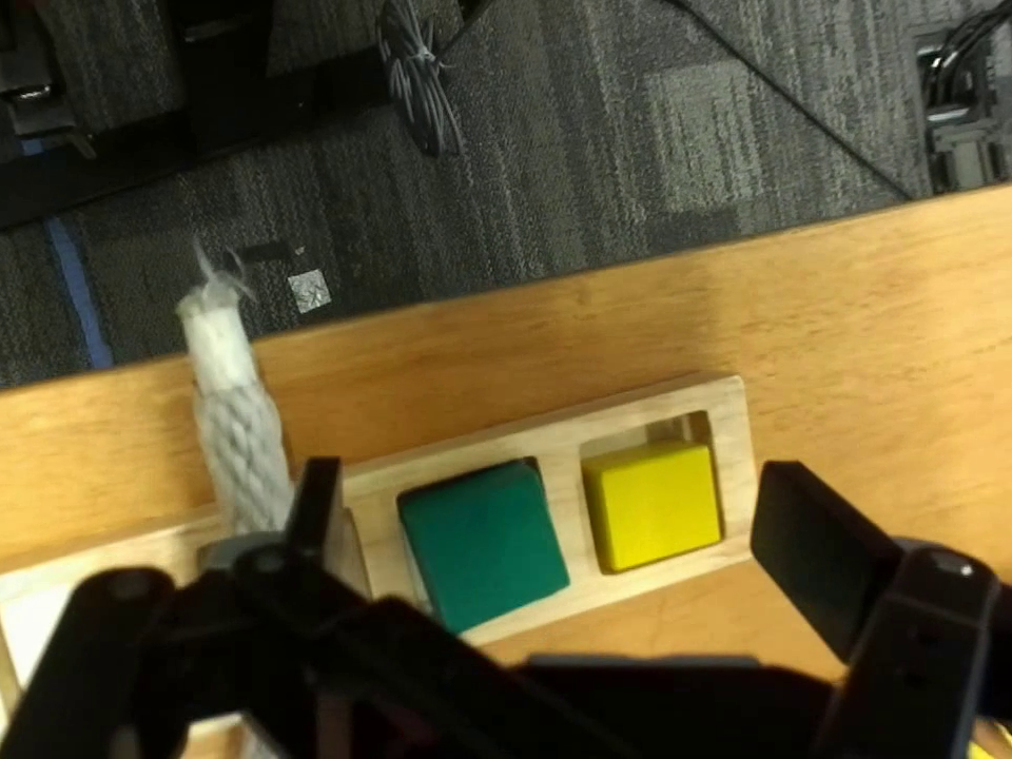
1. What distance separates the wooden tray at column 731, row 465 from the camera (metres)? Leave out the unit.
0.214
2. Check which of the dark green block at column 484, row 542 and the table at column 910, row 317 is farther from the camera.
table
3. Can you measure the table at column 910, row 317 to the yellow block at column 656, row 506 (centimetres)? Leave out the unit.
10.5
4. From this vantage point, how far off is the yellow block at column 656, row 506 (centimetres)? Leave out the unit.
20.7
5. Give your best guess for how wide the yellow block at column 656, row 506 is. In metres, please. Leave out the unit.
0.037
